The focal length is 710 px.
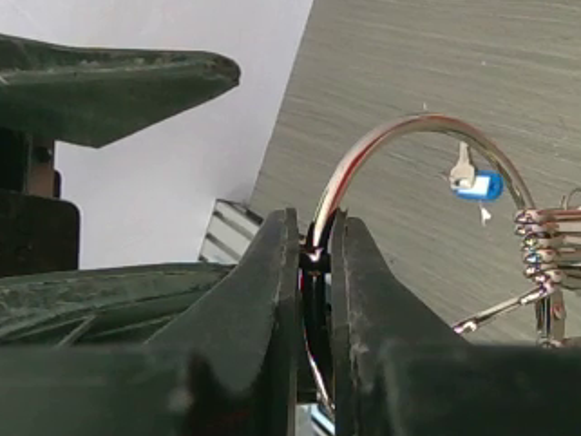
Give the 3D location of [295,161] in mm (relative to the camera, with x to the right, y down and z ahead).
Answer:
(6, -61, 767)

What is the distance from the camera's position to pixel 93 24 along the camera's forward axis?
0.719 metres

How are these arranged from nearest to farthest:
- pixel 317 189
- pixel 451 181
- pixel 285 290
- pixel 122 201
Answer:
pixel 285 290
pixel 451 181
pixel 317 189
pixel 122 201

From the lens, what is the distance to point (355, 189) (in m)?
0.682

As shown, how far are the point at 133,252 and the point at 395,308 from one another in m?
0.772

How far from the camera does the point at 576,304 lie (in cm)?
48.4

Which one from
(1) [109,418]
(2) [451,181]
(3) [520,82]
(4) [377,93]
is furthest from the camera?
(4) [377,93]

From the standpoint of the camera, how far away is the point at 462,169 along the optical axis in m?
0.574

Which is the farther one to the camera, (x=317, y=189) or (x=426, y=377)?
(x=317, y=189)

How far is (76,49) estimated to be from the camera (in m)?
0.180

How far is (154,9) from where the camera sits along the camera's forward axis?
2.449 feet

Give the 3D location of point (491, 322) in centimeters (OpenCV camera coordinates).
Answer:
(15.3, 7.9, 54.5)

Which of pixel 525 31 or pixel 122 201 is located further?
pixel 122 201

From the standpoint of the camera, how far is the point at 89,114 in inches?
7.90

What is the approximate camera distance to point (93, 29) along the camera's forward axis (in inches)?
28.41

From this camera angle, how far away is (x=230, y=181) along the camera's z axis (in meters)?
0.868

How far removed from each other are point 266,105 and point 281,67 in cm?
5.0

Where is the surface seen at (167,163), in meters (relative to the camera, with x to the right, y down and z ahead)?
(-0.140, -0.063, 0.818)

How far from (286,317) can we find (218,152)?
75.9 cm

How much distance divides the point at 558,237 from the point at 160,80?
0.110m

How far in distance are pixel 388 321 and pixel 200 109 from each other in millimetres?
745

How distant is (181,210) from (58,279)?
2.266 ft

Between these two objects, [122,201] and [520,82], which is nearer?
[520,82]
